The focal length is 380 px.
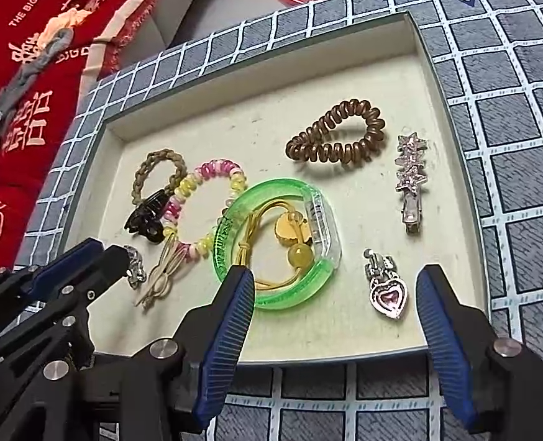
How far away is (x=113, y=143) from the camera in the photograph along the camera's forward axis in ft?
1.14

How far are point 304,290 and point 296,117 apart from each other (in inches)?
5.06

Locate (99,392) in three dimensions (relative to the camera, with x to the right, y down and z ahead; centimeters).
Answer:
(-4.1, 4.0, 7.6)

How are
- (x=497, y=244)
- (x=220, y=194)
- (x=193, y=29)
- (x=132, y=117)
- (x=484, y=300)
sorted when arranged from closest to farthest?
1. (x=484, y=300)
2. (x=497, y=244)
3. (x=220, y=194)
4. (x=132, y=117)
5. (x=193, y=29)

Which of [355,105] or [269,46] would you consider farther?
[269,46]

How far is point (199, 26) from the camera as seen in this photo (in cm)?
168.9

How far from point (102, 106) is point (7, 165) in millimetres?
648

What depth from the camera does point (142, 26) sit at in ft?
3.90

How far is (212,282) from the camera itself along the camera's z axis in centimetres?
23.1

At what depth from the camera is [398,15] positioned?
21.9cm

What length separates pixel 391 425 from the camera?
0.500ft

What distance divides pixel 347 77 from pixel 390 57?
0.04m

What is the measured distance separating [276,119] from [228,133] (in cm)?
4.2

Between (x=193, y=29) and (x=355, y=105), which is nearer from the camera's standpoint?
(x=355, y=105)

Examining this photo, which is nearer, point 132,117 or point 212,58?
point 132,117

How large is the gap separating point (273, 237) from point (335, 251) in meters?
0.04

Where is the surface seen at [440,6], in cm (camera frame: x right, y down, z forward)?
(13.4, -17.5, 25.5)

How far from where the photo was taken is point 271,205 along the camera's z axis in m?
0.22

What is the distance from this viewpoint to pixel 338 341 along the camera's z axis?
18.1 cm

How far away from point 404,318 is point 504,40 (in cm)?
20.5

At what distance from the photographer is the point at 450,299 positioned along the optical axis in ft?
0.31

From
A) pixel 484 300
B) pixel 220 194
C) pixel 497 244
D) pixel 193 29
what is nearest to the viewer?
pixel 484 300

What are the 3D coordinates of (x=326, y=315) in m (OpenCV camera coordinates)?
(0.027, 0.049, 0.190)
